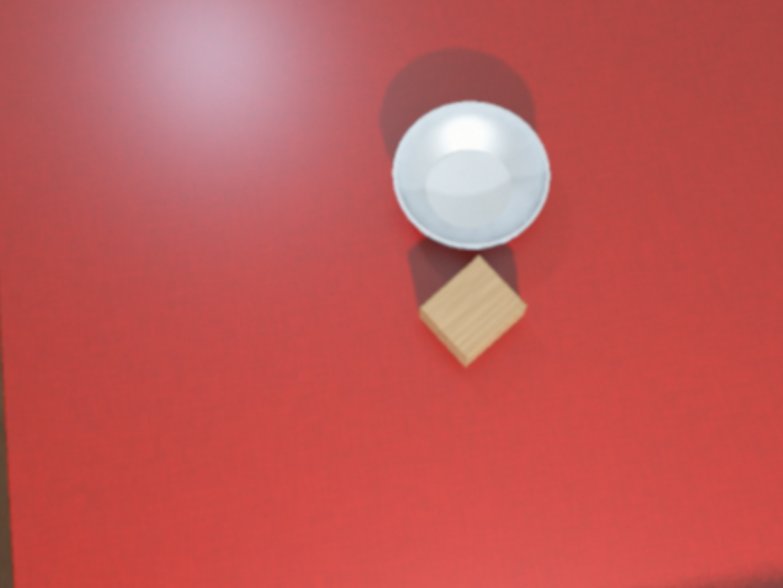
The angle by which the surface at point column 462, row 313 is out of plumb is 90°.
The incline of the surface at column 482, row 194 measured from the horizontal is 0°.
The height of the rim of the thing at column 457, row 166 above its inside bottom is 3 cm.
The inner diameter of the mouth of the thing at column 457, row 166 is 12 cm.
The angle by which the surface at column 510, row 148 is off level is 43°.
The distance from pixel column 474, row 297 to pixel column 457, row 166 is 13 cm.
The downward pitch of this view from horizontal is 76°.
